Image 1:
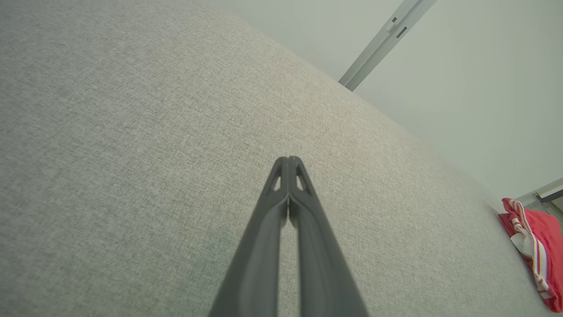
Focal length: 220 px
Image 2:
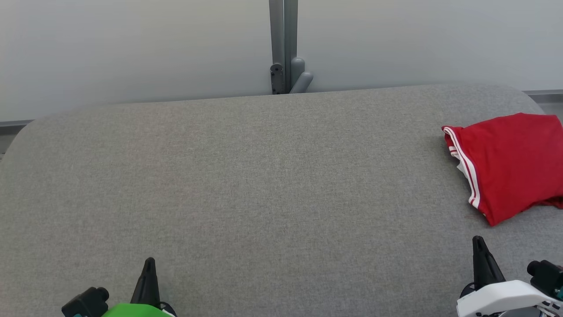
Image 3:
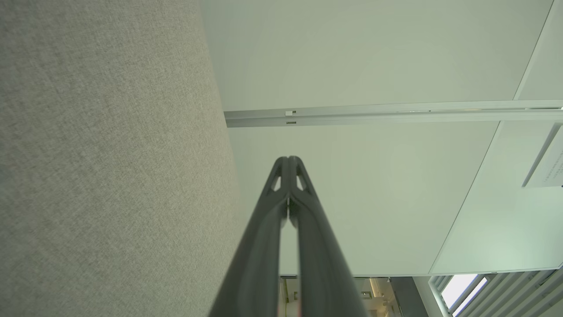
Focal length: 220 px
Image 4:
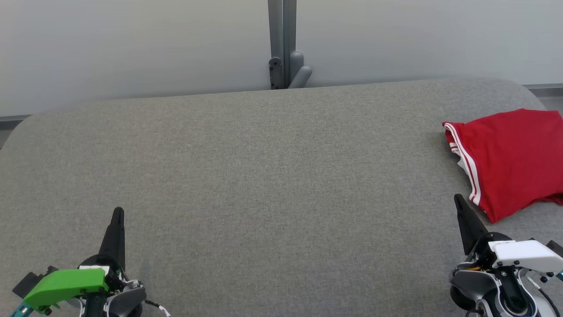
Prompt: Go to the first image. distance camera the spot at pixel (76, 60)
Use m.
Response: The spot at pixel (76, 60) sits about 0.160 meters away.

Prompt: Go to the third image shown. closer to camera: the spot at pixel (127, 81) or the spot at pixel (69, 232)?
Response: Pretty sure it's the spot at pixel (69, 232).

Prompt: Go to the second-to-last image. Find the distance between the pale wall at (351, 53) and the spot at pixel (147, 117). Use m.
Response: They're about 0.585 meters apart.

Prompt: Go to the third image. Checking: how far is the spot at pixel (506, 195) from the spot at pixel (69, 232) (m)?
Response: That's roughly 1.282 meters.

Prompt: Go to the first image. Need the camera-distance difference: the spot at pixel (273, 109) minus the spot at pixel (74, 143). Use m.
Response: Around 0.112 meters, I think.

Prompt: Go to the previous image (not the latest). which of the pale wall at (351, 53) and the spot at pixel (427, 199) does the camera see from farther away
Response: The spot at pixel (427, 199) is the more distant one.

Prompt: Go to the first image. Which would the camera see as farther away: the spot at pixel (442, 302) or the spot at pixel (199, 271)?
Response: I'd go with the spot at pixel (442, 302).

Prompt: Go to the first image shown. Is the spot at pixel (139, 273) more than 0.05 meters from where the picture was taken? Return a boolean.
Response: true

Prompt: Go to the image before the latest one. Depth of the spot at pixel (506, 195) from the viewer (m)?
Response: The depth is 0.840 meters.

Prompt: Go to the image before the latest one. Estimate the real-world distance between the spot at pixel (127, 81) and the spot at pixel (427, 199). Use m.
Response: Approximately 1.060 meters.

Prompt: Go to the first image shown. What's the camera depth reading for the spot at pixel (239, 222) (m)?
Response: Close to 0.151 meters.

